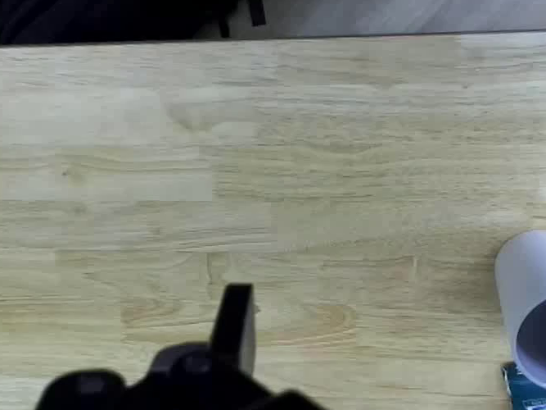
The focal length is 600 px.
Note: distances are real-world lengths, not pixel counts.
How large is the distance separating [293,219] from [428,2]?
0.732m

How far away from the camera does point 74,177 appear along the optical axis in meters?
0.576

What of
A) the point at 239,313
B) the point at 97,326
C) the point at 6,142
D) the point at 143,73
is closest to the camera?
the point at 239,313

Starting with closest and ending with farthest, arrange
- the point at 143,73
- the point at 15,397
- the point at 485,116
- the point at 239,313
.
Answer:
1. the point at 239,313
2. the point at 485,116
3. the point at 143,73
4. the point at 15,397

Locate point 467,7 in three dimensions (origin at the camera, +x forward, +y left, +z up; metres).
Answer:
(1.100, -0.355, 0.359)

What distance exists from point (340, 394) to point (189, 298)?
18.2 centimetres

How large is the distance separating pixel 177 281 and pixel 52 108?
19.5 centimetres

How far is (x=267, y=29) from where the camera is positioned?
1.175 metres

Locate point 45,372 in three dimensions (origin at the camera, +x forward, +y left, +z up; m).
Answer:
(0.661, 0.247, -0.183)

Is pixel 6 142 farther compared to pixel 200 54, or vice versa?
pixel 6 142

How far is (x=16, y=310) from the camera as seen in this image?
2.100ft

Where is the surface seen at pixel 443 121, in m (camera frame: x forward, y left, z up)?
(0.495, -0.141, 0.069)

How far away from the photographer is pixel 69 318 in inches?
24.84

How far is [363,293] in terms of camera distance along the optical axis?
0.560 metres

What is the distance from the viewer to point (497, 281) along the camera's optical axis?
49.9cm

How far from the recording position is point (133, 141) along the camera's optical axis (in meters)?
0.553

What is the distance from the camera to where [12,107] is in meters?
0.564

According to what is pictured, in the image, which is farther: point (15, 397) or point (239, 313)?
point (15, 397)

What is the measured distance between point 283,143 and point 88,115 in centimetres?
17.8

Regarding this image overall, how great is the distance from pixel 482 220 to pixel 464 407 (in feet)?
0.653

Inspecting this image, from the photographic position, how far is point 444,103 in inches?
19.31

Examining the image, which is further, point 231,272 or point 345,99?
point 231,272

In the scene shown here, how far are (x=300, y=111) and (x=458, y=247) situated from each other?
18.5 cm
